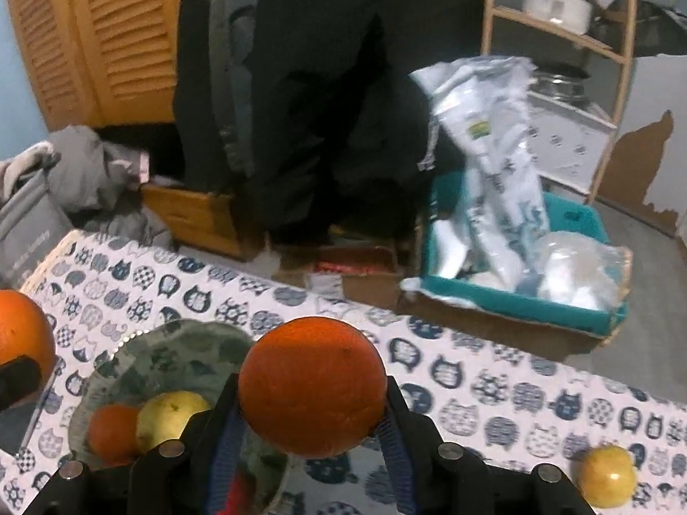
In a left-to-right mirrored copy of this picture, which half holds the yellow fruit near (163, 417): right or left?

right

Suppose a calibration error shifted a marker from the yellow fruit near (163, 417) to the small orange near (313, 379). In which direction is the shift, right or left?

right

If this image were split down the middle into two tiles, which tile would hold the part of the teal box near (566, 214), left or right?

right

